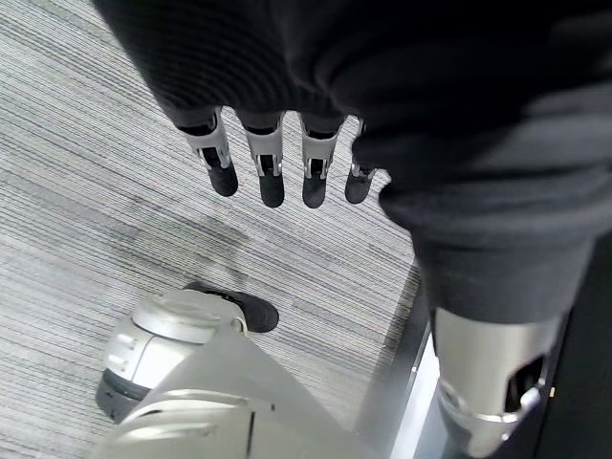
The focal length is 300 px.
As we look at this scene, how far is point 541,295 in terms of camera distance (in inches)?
2.15

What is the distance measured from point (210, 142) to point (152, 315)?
0.450 ft

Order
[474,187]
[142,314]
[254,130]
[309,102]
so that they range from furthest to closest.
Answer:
[142,314]
[254,130]
[309,102]
[474,187]

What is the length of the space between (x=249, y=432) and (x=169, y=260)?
1.577 feet

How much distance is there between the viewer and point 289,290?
22.05 inches

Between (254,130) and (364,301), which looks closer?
(254,130)

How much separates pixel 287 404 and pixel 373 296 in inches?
20.28

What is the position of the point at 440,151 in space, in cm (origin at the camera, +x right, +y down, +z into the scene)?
(2.1, -1.5, 4.8)

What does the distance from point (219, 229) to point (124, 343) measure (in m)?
0.343

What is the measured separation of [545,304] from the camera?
56mm

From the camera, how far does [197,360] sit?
0.139 metres

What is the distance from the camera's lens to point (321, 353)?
1.891 ft

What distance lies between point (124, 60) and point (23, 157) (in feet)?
0.716

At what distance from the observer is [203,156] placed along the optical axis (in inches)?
5.79

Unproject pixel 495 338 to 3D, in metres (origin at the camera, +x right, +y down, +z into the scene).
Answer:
(0.037, 0.019, 0.061)

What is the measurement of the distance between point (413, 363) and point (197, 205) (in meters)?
0.490

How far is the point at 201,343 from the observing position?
0.213 m

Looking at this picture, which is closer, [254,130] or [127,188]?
[254,130]

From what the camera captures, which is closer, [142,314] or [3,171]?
[142,314]

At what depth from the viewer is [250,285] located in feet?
1.776

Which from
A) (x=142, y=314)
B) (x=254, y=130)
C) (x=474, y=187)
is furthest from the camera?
(x=142, y=314)

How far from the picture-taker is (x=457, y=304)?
6.2 centimetres

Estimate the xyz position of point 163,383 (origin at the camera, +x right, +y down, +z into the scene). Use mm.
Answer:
(-56, 52, 114)
